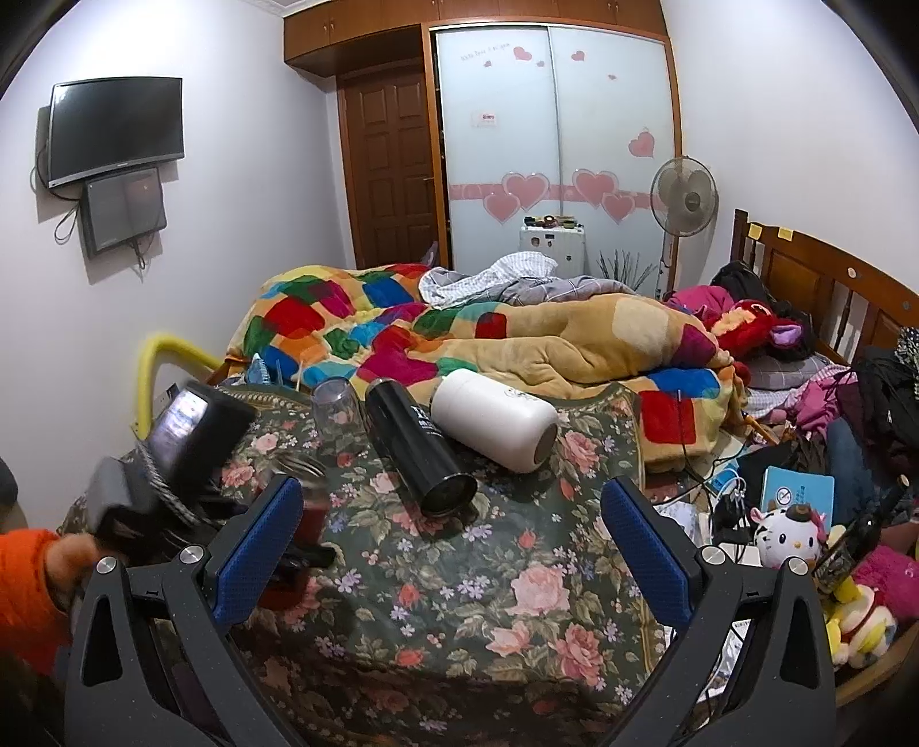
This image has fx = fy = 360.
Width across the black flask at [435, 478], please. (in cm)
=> Around 6.0 centimeters, I'd say.
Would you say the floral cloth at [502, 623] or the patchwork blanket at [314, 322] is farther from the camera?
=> The patchwork blanket lies farther out.
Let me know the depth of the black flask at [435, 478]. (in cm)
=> Approximately 32.4 centimeters.
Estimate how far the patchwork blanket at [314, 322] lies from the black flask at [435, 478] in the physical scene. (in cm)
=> I get 73.4 centimeters.
